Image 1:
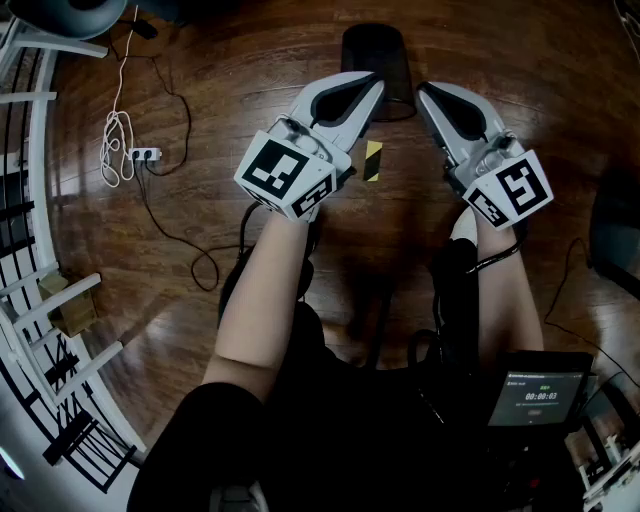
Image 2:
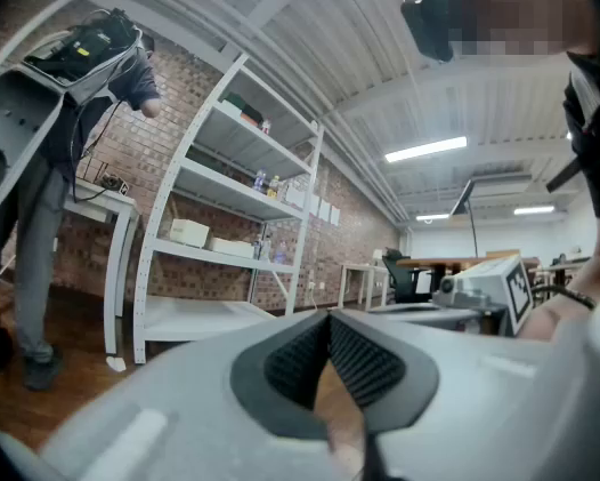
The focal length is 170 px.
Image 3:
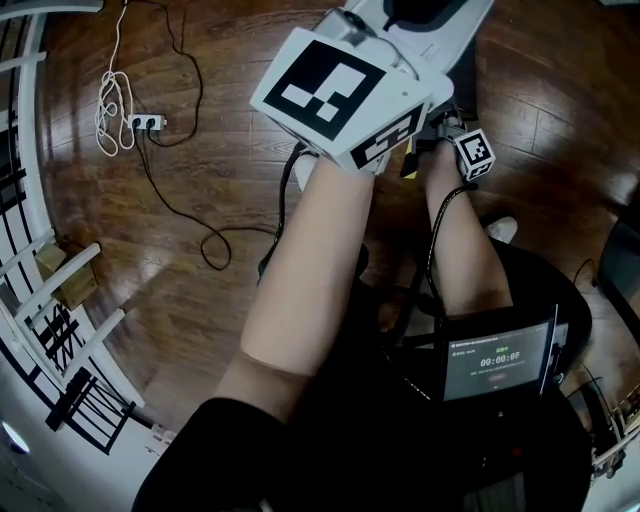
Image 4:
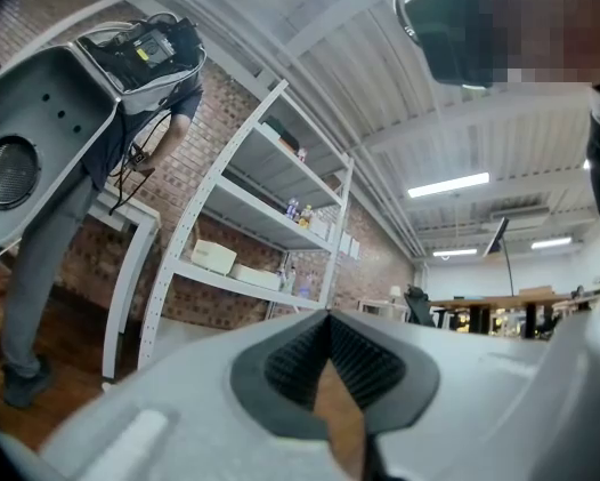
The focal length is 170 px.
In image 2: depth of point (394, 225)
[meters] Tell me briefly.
About 4.66 m.

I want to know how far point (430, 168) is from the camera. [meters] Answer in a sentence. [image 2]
I'd estimate 2.49 m.

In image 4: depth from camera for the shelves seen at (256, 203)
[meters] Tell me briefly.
0.86 m from the camera.

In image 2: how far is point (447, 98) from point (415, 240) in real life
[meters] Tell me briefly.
~3.95 m

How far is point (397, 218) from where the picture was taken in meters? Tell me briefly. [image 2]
Around 4.57 m.

